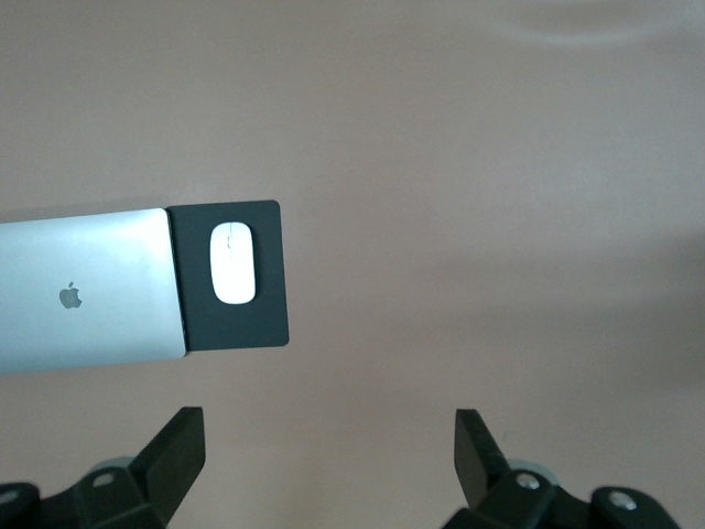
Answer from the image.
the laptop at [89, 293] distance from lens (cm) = 59.4
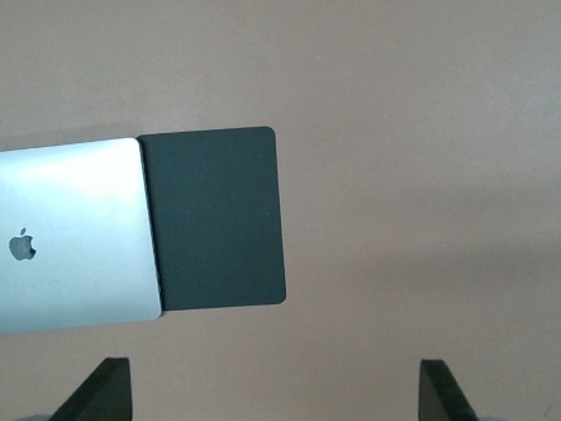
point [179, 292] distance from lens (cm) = 59.0
